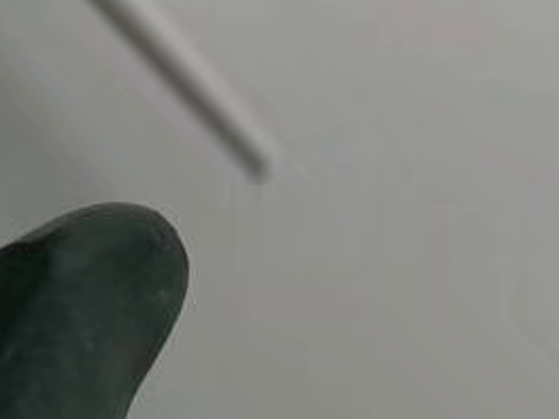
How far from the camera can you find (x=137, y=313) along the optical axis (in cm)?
9.1

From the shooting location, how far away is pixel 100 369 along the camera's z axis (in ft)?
0.269

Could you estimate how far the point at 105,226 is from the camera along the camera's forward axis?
0.088 meters

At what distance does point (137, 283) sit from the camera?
91 mm

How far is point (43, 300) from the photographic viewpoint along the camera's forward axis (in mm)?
73

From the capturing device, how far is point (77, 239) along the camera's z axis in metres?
0.083
